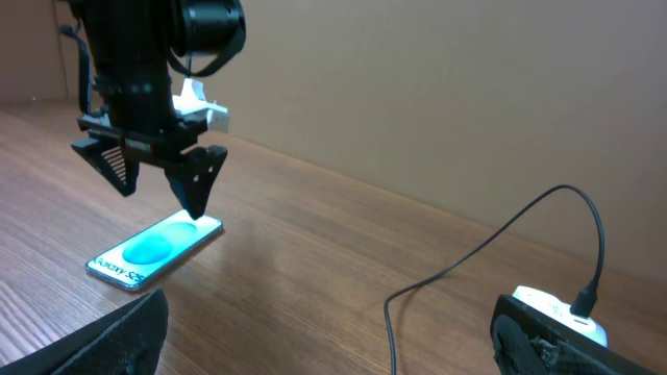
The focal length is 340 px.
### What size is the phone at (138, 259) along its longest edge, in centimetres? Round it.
Tip to tip, the phone at (138, 259) measures about 14 cm.

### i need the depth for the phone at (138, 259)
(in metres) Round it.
From where the picture was taken, the phone at (138, 259) is about 0.36 m away.

